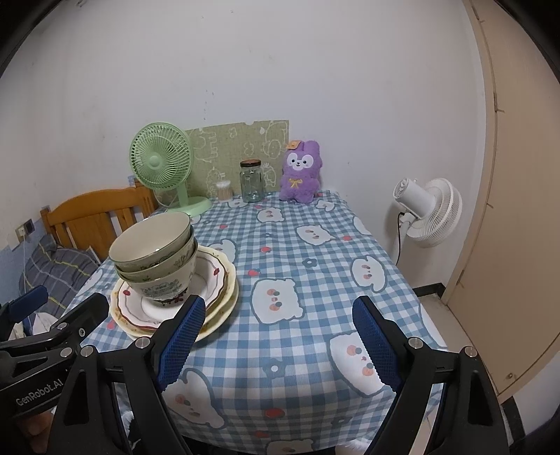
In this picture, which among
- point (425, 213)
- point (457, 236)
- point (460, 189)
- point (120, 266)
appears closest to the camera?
point (120, 266)

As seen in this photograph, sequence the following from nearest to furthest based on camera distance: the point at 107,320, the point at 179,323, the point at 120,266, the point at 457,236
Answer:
the point at 179,323 → the point at 120,266 → the point at 107,320 → the point at 457,236

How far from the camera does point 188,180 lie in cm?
77.1

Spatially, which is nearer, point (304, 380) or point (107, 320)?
point (304, 380)

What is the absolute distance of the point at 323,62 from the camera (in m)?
0.569

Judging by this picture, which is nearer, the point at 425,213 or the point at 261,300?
the point at 261,300

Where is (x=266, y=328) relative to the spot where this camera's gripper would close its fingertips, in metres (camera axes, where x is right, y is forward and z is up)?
(-0.018, 0.158, -0.087)

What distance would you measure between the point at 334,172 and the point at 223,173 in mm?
427

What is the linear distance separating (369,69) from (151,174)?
857mm

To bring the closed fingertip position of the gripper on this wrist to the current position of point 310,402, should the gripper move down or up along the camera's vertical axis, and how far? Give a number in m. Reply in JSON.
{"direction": "down", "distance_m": 0.143}

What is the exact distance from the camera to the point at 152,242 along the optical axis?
0.957 ft

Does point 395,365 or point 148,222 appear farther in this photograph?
point 148,222

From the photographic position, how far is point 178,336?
0.258 ft

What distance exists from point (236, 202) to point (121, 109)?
0.658 m

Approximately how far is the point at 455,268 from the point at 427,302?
0.979 feet

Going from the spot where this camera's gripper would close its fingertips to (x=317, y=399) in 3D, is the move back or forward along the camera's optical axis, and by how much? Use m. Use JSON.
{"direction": "forward", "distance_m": 0.062}

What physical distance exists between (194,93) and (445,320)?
174.0 cm

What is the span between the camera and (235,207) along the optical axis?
0.702 meters

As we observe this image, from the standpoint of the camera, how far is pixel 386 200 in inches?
33.41

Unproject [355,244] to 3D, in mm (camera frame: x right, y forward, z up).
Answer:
(173, 465, -9)

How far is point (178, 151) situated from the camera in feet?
1.711

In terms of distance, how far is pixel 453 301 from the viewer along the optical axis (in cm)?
100.4

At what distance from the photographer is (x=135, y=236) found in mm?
279

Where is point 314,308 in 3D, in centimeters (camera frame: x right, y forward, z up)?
(5.6, 31.8, -10.4)

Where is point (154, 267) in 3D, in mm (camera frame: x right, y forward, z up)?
(-140, 215, -31)

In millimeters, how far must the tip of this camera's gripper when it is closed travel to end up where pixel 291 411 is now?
161

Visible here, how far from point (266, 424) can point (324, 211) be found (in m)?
0.553
